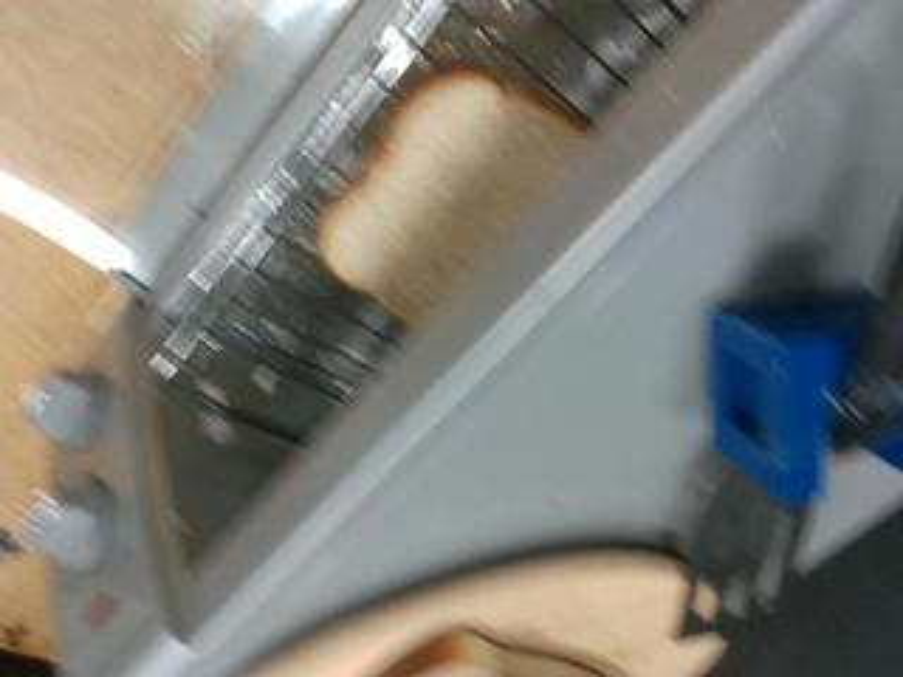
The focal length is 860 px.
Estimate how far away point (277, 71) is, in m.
0.356
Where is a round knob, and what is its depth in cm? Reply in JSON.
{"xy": [66, 404], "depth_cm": 38.6}
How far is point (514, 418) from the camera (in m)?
0.255
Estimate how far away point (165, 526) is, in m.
0.329
